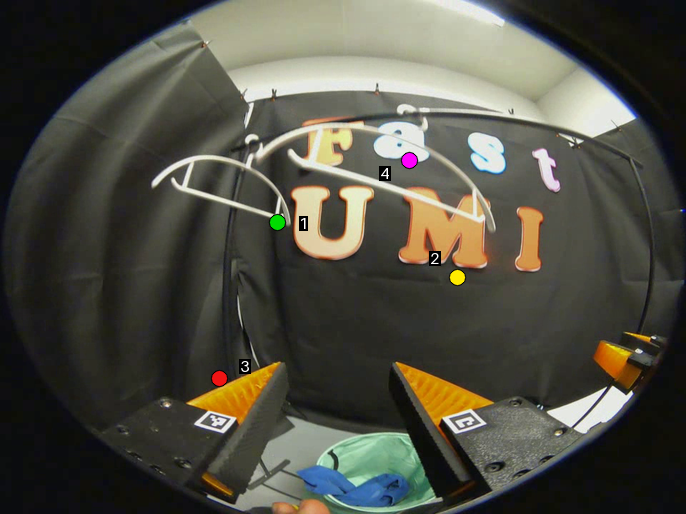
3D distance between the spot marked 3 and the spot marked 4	122 cm
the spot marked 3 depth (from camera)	68 cm
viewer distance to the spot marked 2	75 cm
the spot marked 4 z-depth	78 cm
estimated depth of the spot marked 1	90 cm
